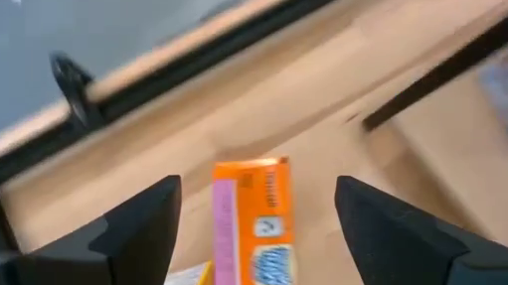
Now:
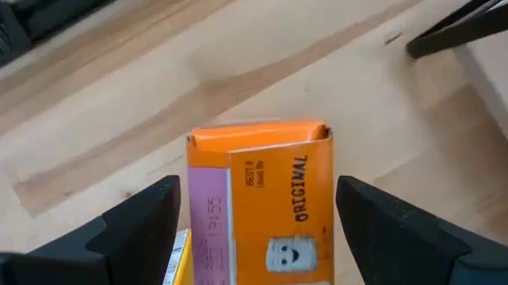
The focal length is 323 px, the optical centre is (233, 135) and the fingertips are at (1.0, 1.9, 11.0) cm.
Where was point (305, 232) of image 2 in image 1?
[277, 213]
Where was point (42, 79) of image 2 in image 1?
[108, 150]
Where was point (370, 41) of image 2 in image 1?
[335, 120]
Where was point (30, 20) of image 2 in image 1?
[105, 109]
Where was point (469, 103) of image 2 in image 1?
[409, 164]
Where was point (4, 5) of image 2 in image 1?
[92, 101]
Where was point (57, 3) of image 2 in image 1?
[122, 100]
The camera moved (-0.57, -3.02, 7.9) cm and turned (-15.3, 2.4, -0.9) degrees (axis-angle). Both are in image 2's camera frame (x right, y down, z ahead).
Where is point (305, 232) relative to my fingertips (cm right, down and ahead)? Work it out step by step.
Same point in image 1: (277, 213)
Lens distortion: small
Corrected for the turn = (277, 213) rotated by (15.3, -2.4, 0.9) degrees = (262, 126)
Shift in y = 126 − 232 = -106 px
Pixels from centre = 126 − 135 = -9 px
Depth = (focal length × move down − pixels from centre × move ahead) ÷ shift = (323 × (-3.02) − (-9) × 7.9) ÷ (-106) = (-975.46 − (-71.1)) ÷ (-106) = -904.36 ÷ (-106) = 8.5 cm
Right of the camera = (x − centre x) × depth ÷ focal length = (305 − 233) × 8.5 ÷ 323 = 1.9 cm
Down from the camera = (y − centre y) × depth ÷ focal length = (232 − 135) × 8.5 ÷ 323 = 2.6 cm
Offset = (right, down, depth) − fingertips = (1.9, 2.6, 8.5) − (1.0, 1.9, 11.0) = (0.9, 0.7, -2.5) cm
Between the fingers? maybe
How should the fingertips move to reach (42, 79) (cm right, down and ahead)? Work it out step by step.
Same point in image 1: (108, 150)
Lens distortion: small
Corrected for the turn = (108, 150) rotated by (15.3, -2.4, 0.9) degrees = (89, 60)
Shift in x = 89 − 42 = 47 px
Pixels from centre = 89 − 233 = -144 px
Depth = (focal length × move right − pixels from centre × move ahead) ÷ shift = (323 × (-0.57) − (-144) × 7.9) ÷ 47 = (-184.11 − (-1137.6)) ÷ 47 = 953.49 ÷ 47 = 20.3 cm
Right of the camera ≈ -12.2 cm
Down from the camera ≈ -3.5 cm
Offset = (right, down, depth) − fingertips = (-12.2, -3.5, 20.3) − (1.0, 1.9, 11.0) = (-13.2, -5.4, 9.3) cm
Between the fingers? no
